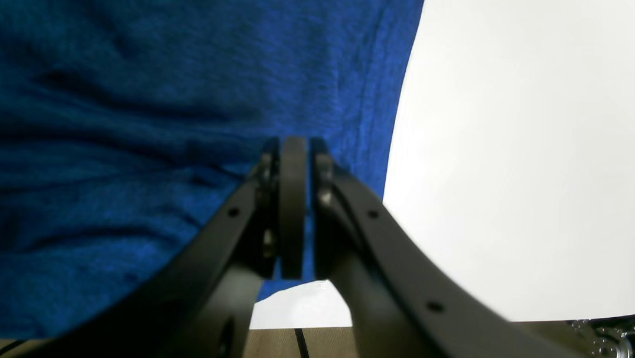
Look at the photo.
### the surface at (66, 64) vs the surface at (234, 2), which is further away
the surface at (234, 2)

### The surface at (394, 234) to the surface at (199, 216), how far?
105 millimetres

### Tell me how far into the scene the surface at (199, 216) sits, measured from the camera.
150 millimetres

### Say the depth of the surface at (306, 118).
164 millimetres

